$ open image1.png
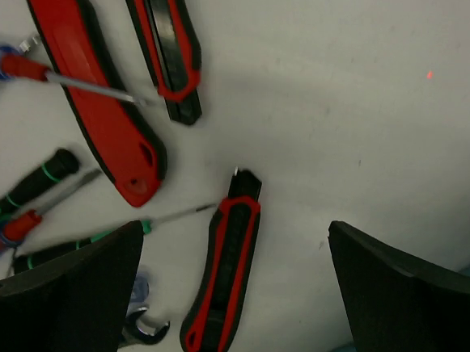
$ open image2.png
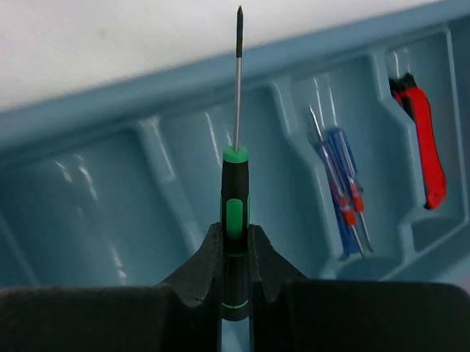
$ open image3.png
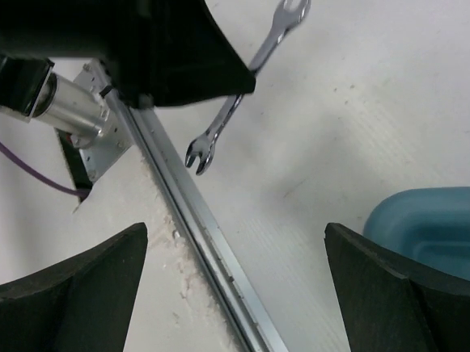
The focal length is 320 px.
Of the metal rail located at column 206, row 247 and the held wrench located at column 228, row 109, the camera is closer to the held wrench.
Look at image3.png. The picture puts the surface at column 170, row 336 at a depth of thirty-two centimetres.
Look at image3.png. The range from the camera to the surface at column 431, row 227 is sixteen centimetres.
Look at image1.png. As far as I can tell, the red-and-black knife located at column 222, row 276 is twenty-two centimetres from the camera.
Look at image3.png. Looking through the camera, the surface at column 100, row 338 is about ten centimetres away.
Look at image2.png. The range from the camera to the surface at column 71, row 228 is twenty-six centimetres.
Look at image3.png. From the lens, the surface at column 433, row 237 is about eighteen centimetres away.
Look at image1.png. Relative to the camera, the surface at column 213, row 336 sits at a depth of twenty-three centimetres.
